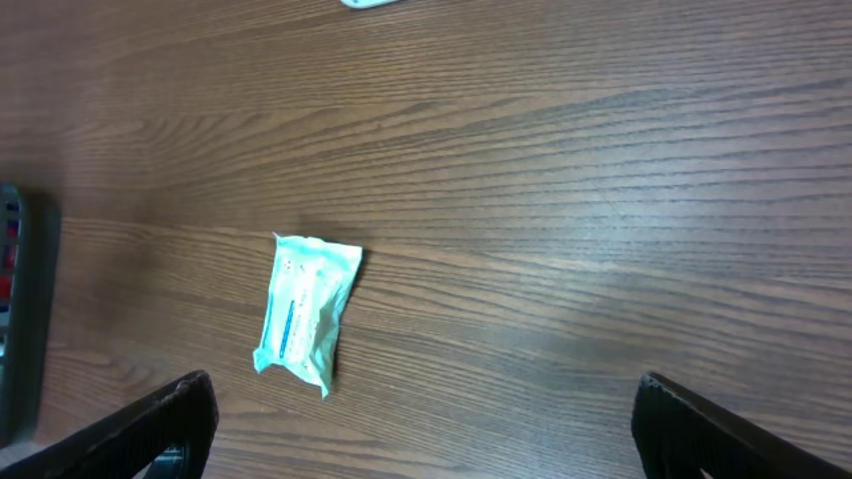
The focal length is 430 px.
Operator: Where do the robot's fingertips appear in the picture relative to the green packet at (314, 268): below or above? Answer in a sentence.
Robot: In the picture, the robot's fingertips are below the green packet at (314, 268).
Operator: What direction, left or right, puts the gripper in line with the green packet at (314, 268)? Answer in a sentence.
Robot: The answer is left.
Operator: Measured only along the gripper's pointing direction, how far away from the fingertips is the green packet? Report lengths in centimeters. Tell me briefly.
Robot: 25.0 cm forward.
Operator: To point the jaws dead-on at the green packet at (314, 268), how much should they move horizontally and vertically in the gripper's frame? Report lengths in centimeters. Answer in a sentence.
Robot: You'd move 9.2 cm left and 10.4 cm down.
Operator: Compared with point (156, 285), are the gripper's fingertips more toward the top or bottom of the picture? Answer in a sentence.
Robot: The gripper's fingertips are nearer the bottom of the picture than point (156, 285).
